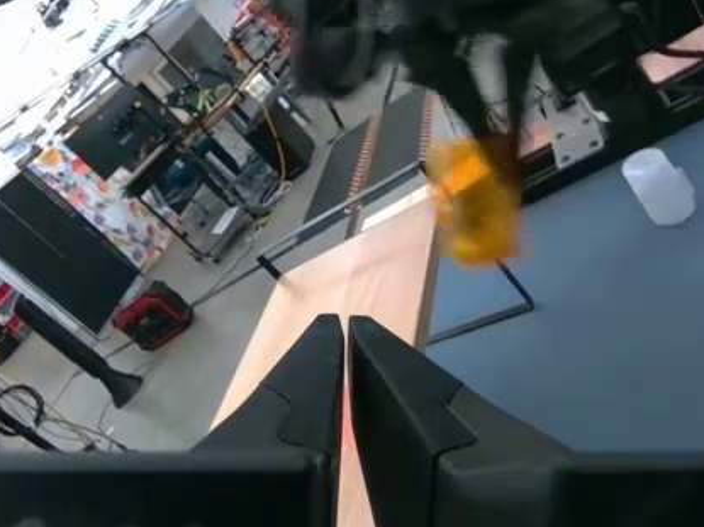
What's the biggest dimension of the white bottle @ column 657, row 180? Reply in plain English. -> Roughly 6.8 centimetres at its longest.
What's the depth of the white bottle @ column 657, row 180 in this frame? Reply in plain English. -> It's roughly 43.2 centimetres from the lens.
